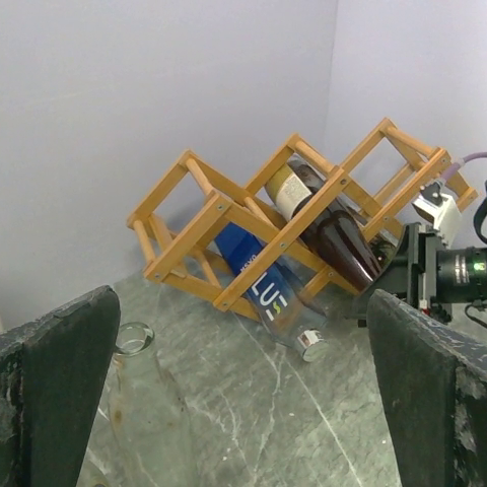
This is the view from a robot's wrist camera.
- Which way should the end effector shift to line up with the dark bottle seen at (334, 238), left or right?
= right
- how far is the dark bottle seen at (334, 238) in front of gripper along the direction its pointing
Use mm. Digits only.
= 276
